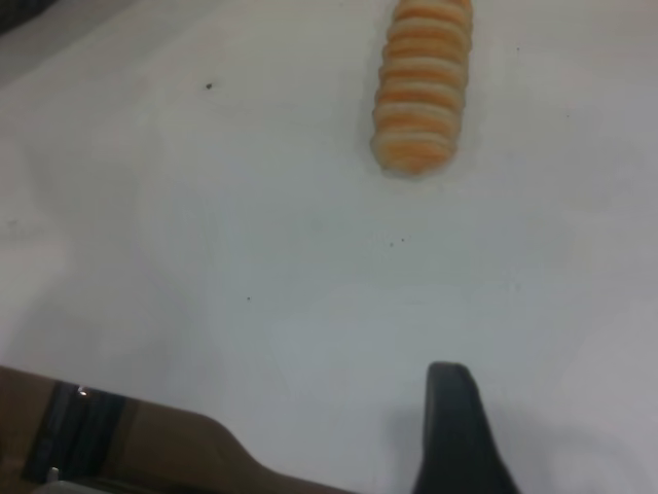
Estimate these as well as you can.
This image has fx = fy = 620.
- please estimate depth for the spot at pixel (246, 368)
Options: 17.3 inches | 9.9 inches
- 17.3 inches
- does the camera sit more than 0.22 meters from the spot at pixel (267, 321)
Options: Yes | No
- Yes
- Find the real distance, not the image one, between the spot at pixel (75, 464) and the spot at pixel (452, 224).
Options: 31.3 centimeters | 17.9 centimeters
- 31.3 centimeters
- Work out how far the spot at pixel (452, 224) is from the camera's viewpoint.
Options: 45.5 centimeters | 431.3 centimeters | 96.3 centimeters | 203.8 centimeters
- 45.5 centimeters
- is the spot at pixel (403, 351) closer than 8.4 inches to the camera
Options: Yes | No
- No
